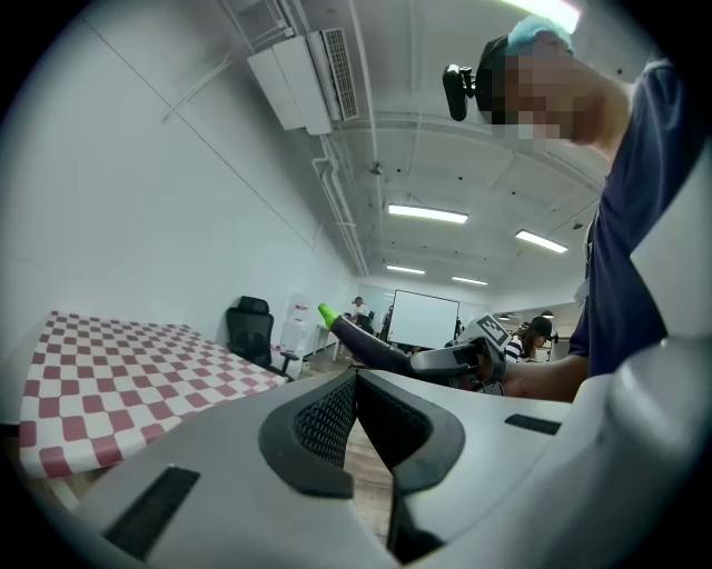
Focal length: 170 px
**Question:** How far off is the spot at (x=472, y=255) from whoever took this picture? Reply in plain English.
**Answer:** Approximately 3.46 meters.

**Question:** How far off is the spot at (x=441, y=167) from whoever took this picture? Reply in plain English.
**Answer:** Approximately 1.92 meters.

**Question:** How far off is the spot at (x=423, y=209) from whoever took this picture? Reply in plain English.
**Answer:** Approximately 2.51 meters.

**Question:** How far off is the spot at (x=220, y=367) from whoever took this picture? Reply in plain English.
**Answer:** Approximately 0.65 meters.

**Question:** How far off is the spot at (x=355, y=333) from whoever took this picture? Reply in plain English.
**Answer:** Approximately 0.22 meters.

